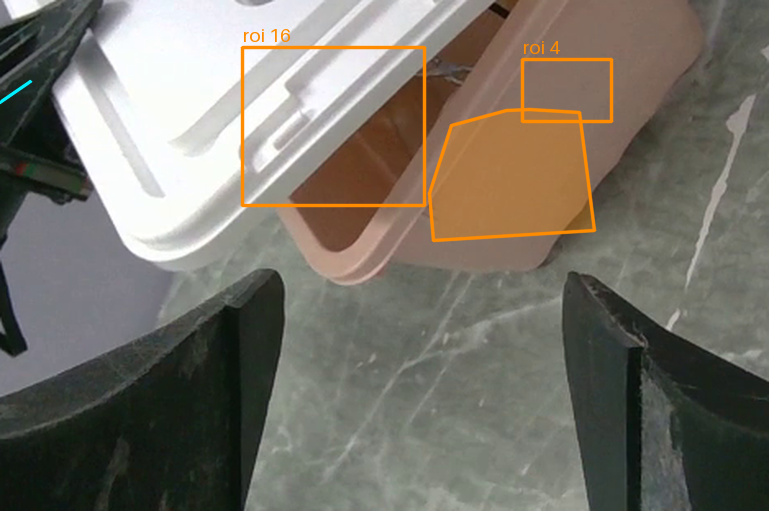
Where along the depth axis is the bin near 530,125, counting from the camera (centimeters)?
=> About 30.8 centimeters.
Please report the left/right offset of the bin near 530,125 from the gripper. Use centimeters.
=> Right: 4.0 centimeters.
